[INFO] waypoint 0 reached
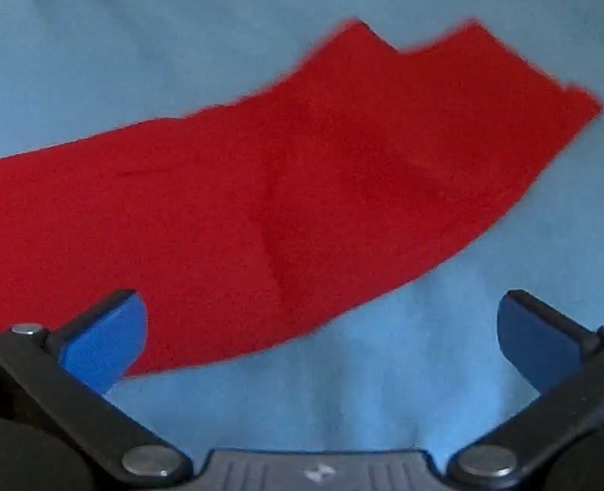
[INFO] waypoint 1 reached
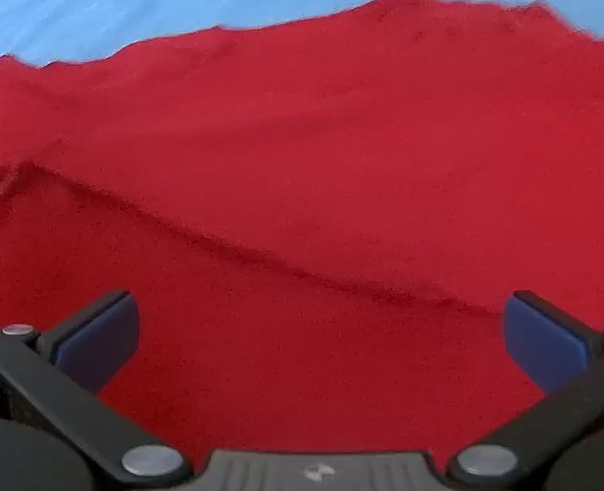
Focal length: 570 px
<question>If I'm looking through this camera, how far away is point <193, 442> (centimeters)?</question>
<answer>19.1 cm</answer>
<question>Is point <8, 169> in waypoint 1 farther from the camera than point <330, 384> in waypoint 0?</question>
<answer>Yes</answer>
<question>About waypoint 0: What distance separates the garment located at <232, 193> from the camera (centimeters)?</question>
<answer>22.3 cm</answer>
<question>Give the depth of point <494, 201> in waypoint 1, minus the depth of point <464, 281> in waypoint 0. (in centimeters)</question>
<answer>5.2 cm</answer>
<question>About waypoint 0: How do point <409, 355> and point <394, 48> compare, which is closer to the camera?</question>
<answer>Point <409, 355></answer>
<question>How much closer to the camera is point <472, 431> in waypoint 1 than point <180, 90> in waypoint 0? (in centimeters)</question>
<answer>8.3 cm</answer>
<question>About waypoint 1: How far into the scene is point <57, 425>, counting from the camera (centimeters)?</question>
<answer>7.0 cm</answer>
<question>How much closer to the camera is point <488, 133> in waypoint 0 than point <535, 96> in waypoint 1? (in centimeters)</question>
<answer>7.5 cm</answer>
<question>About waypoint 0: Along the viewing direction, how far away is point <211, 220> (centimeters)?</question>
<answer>22.0 cm</answer>
